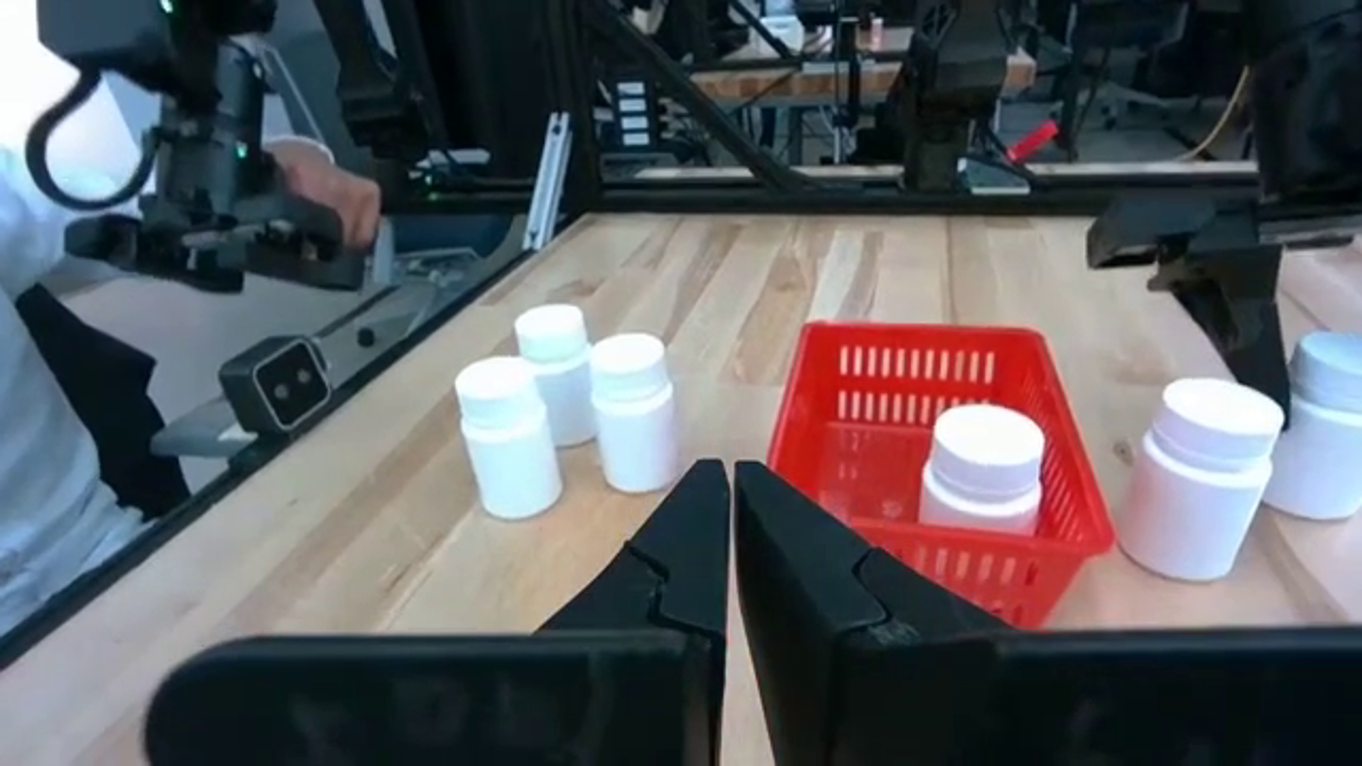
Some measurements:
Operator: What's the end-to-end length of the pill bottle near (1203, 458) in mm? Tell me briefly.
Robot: Best guess, 78 mm.
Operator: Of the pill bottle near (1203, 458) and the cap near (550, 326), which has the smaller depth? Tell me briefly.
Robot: The pill bottle sits closer.
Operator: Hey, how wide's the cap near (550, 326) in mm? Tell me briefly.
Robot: About 36 mm, judging by the image.
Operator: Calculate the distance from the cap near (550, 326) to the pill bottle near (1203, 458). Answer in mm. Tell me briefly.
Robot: It's about 282 mm.
